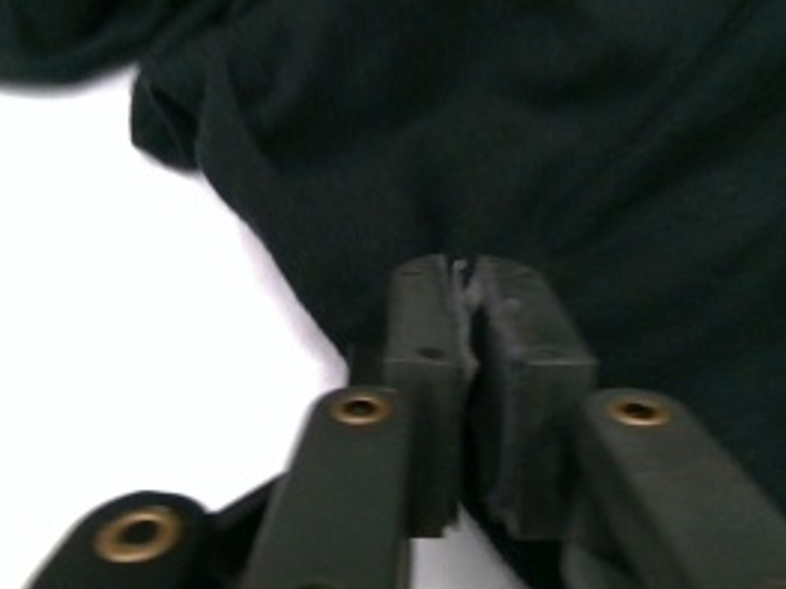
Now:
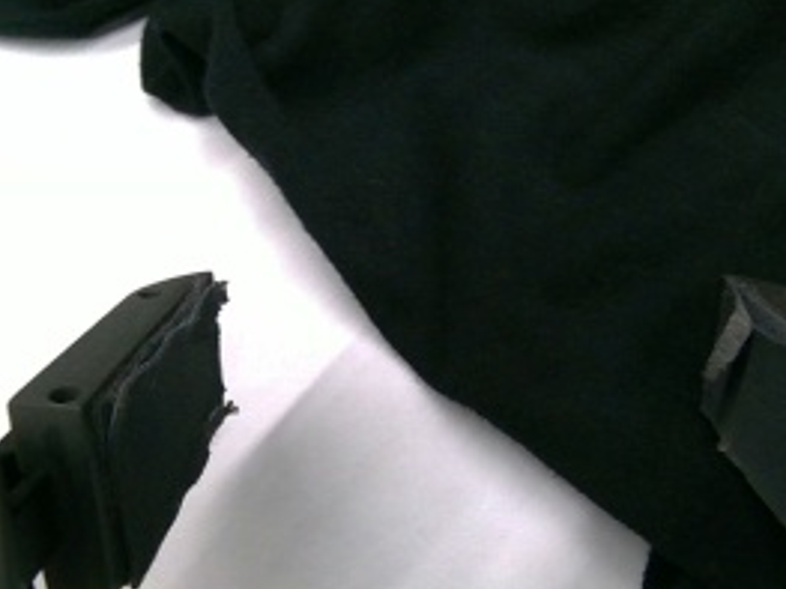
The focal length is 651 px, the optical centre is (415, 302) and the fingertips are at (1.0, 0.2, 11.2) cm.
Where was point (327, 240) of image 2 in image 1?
[321, 313]
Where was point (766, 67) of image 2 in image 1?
[768, 133]
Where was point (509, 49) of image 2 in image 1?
[510, 107]
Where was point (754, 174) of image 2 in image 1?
[742, 247]
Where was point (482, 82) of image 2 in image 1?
[483, 141]
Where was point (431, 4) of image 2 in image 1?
[428, 64]
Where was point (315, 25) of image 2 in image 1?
[310, 85]
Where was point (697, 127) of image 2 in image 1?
[688, 195]
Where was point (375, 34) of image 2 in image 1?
[373, 89]
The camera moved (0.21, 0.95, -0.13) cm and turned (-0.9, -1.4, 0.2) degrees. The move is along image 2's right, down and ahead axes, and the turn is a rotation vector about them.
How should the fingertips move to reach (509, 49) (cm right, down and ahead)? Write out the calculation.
Match in image 1: (510, 107)
Lens distortion: small
Without the rotation = (510, 107) rotated by (0.9, 1.4, -0.2) degrees = (526, 95)
Parallax in y = 95 - 49 = 46 px
Pixels from centre = 95 - 302 = -207 px
Depth = (focal length · move down - pixels from centre · move ahead) / parallax = (651 · 0.95 - (-207) · (-0.13)) / 46 = (618.45 - 26.91) / 46 = 591.54 / 46 = 12.9 cm
Right of the camera = (x - centre x) · depth / focal length = (509 - 415) · 12.9 / 651 = 1.9 cm
Down from the camera = (y - centre y) · depth / focal length = (49 - 302) · 12.9 / 651 = -5.0 cm
Offset = (right, down, depth) - fingertips = (1.9, -5.0, 12.9) - (1.0, 0.2, 11.2) = (0.9, -5.2, 1.7) cm
Would the fingertips close on that exact spot? no
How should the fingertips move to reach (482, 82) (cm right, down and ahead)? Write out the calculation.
Match in image 1: (483, 141)
Lens distortion: small
Without the rotation = (483, 141) rotated by (0.9, 1.4, -0.2) degrees = (499, 129)
Parallax in y = 129 - 82 = 47 px
Pixels from centre = 129 - 302 = -173 px
Depth = (focal length · move down - pixels from centre · move ahead) / parallax = (651 · 0.95 - (-173) · (-0.13)) / 47 = (618.45 - 22.49) / 47 = 595.96 / 47 = 12.7 cm
Right of the camera = (x - centre x) · depth / focal length = (482 - 415) · 12.7 / 651 = 1.3 cm
Down from the camera = (y - centre y) · depth / focal length = (82 - 302) · 12.7 / 651 = -4.3 cm
Offset = (right, down, depth) - fingertips = (1.3, -4.3, 12.7) - (1.0, 0.2, 11.2) = (0.3, -4.5, 1.5) cm
Would the fingertips close on that exact spot? no
